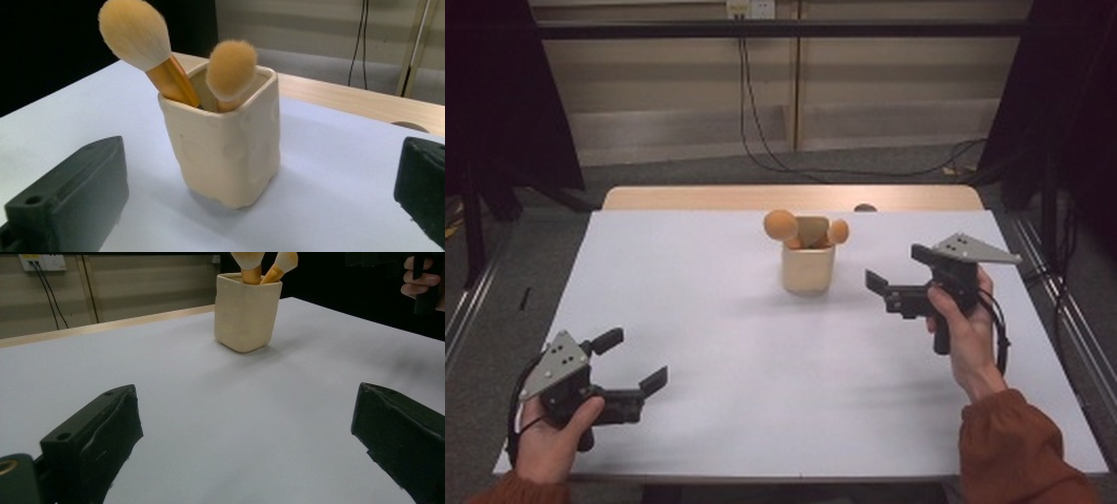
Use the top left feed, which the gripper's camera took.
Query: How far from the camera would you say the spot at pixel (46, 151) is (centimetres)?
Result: ~37.6 centimetres
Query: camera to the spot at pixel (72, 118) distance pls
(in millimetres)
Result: ~439 millimetres
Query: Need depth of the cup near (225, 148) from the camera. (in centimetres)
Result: ~20.9 centimetres
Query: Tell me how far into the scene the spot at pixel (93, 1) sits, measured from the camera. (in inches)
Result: ~34.8 inches
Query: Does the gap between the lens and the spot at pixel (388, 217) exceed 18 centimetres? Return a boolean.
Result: true
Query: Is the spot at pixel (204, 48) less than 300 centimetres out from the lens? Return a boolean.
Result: true
